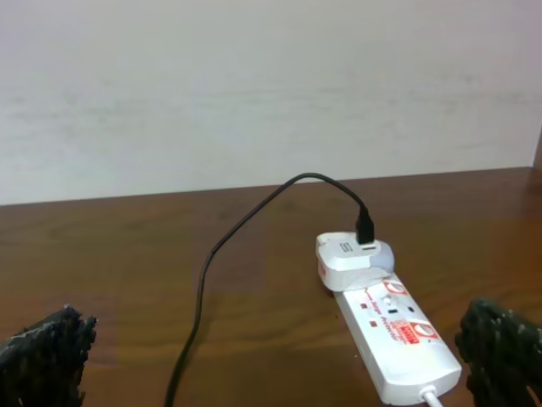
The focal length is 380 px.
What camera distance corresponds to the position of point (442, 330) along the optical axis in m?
0.343

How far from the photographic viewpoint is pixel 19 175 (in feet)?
1.903

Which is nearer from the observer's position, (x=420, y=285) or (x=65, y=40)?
(x=420, y=285)

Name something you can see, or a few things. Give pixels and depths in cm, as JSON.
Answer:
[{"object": "socket", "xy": [396, 342], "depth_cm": 29.8}]

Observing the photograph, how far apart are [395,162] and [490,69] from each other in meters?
0.204

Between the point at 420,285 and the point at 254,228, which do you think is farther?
the point at 254,228

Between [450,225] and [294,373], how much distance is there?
32.4cm

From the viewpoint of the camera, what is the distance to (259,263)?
44.5cm

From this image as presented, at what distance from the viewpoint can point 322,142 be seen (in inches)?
24.49

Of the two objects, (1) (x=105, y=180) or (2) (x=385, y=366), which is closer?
(2) (x=385, y=366)

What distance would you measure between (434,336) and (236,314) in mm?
178

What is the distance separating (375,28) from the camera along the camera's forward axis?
555 mm

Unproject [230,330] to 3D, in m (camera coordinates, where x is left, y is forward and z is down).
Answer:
(0.038, 0.350, 0.118)

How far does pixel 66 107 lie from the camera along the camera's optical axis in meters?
0.546

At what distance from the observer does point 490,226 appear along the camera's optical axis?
0.506m

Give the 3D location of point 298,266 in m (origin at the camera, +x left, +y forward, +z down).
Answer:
(-0.032, 0.436, 0.073)

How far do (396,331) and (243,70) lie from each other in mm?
416

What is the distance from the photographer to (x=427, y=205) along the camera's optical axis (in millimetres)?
567
